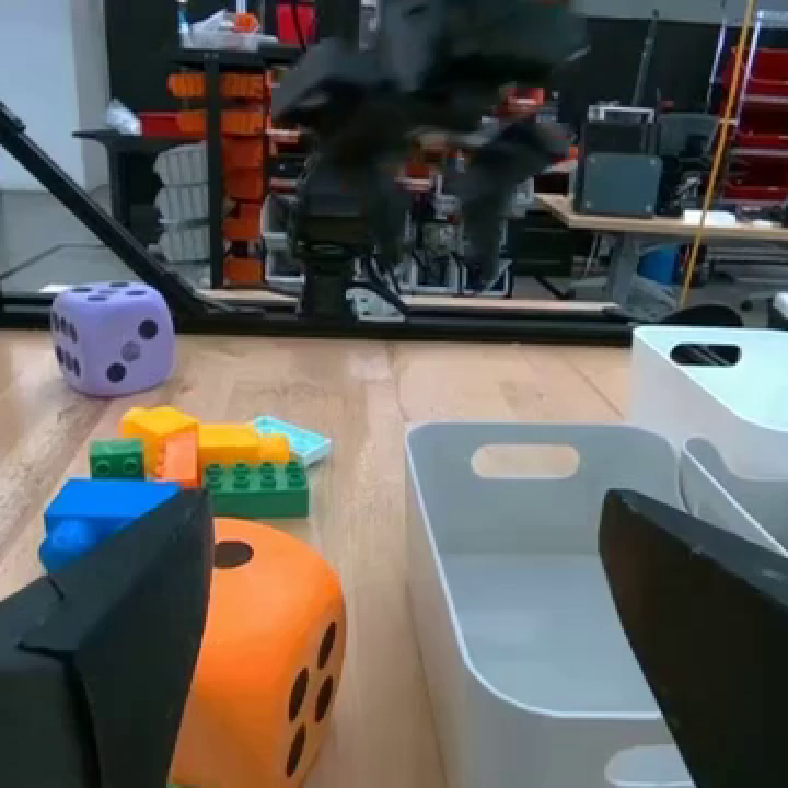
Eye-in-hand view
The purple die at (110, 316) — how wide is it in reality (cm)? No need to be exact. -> 9
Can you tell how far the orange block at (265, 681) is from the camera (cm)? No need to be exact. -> 21
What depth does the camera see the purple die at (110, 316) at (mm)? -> 548
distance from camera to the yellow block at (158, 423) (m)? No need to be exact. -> 0.45
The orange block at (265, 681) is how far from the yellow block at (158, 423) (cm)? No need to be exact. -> 26
